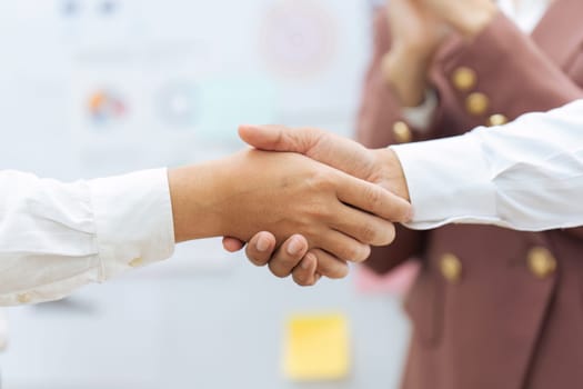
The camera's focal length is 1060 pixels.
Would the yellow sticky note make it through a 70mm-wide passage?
no
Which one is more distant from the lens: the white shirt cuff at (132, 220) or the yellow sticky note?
the yellow sticky note
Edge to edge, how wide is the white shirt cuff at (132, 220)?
~76mm
